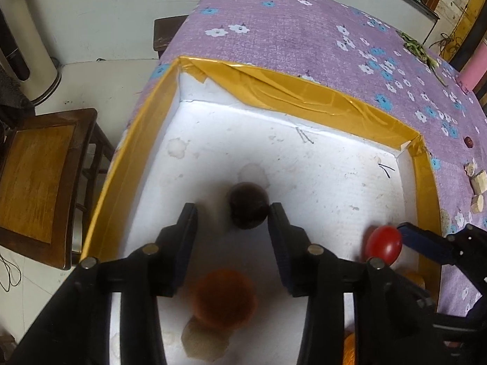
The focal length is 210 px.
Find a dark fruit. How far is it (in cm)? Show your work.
Location: (248, 205)
Edge pixels: (229, 208), (269, 203)
Size in pixels = √((269 − 229)² + (208 − 203)²) = 40 px
Physical size ≈ 2.3 cm
Depth = focal length × physical size ÷ size in pixels = 210 × 2.3 ÷ 40 = 12.1 cm
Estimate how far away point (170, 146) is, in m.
0.146
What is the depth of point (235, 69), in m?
0.139
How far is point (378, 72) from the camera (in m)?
0.244
